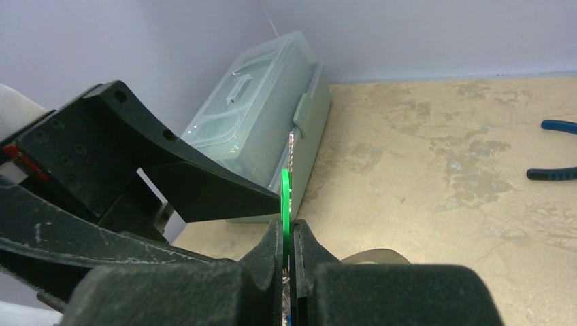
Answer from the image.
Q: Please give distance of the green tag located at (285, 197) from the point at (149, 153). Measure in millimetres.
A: Around 92 mm.
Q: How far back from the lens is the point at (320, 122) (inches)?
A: 28.1 in or so.
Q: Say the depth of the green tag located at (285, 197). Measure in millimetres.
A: Roughly 124 mm.
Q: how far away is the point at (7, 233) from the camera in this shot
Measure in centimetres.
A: Roughly 10.1 cm.
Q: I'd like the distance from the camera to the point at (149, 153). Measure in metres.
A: Close to 0.168 m.
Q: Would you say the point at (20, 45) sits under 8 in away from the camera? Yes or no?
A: no
